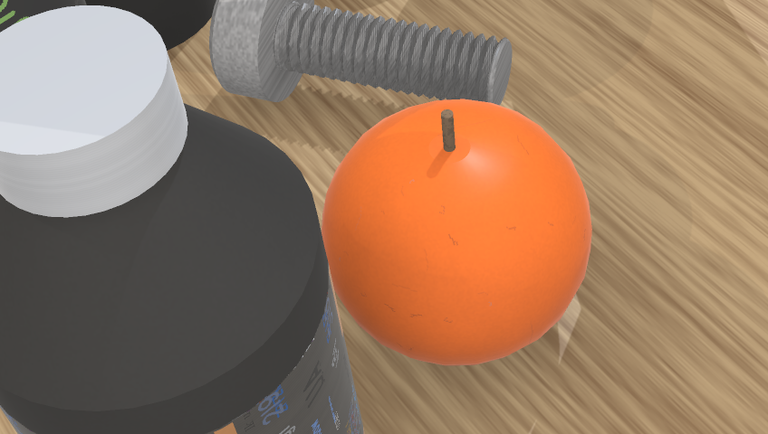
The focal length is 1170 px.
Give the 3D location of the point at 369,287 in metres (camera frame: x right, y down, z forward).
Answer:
(-0.003, 0.015, 0.247)

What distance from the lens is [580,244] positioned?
251 mm

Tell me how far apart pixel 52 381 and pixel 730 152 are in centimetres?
20.2

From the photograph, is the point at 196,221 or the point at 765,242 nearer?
the point at 196,221

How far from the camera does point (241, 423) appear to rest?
0.615ft

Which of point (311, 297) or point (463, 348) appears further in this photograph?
point (463, 348)

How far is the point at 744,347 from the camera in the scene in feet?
0.90

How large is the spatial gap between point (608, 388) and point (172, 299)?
0.13m

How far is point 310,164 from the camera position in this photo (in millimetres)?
323

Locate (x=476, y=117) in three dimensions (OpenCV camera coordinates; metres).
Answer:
(0.020, -0.021, 0.252)

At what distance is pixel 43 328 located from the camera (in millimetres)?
172

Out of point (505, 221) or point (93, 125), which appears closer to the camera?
point (93, 125)

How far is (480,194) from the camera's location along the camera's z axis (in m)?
0.24

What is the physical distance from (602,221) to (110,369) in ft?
0.53

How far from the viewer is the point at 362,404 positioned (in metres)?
0.27

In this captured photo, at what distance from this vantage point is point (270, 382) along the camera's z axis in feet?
0.61

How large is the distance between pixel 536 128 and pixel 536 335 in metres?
0.05
